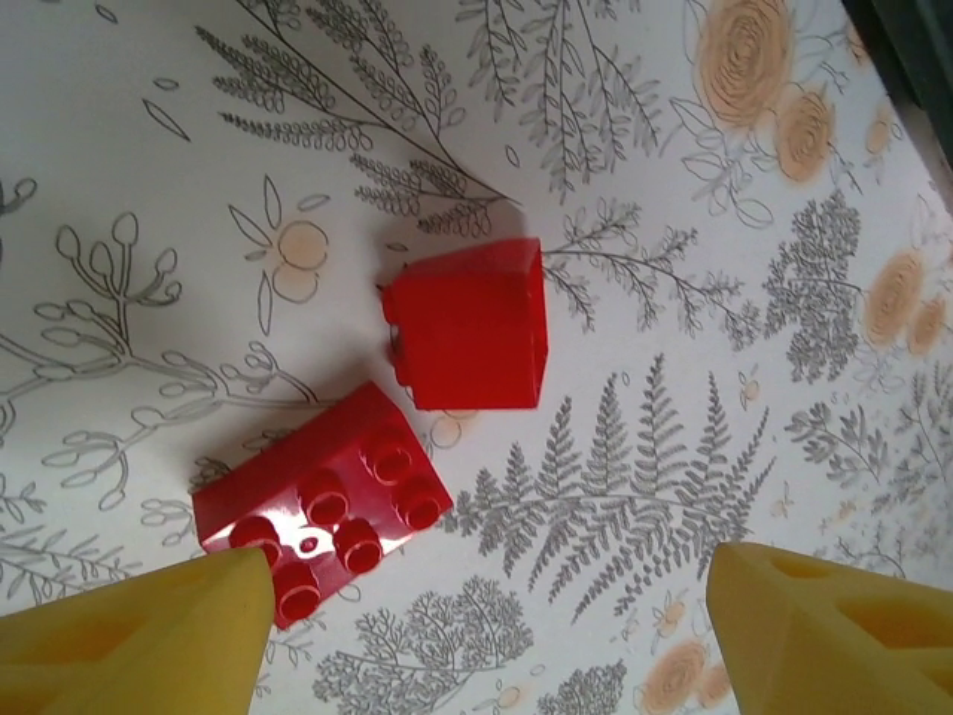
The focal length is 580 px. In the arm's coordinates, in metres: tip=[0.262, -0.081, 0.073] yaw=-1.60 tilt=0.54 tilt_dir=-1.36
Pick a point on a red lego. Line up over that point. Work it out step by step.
Red lego: at (329, 499)
Going straight down, the gripper lands at: (398, 466)
Offset right in the picture ≈ -0.015 m
Offset up in the picture ≈ -0.004 m
Picture right, in the arm's axes = (cos(yaw), sin(yaw)) = (cos(-1.60), sin(-1.60)) = (-0.029, -1.000)
Picture up, in the arm's axes = (-sin(yaw), cos(yaw)) = (1.000, -0.029)
Move = offset right × picture right + offset up × picture up = -0.015 × (-0.029, -1.000) + (-0.004) × (1.000, -0.029) = (-0.004, 0.015) m
New position = tip + move = (0.262, -0.081) + (-0.004, 0.015) = (0.258, -0.066) m
Distance to move = √((-0.004)² + 0.015²) = 0.016 m
Lined up to begin with (within 0.02 m)? 0.016 < 0.02, so yes
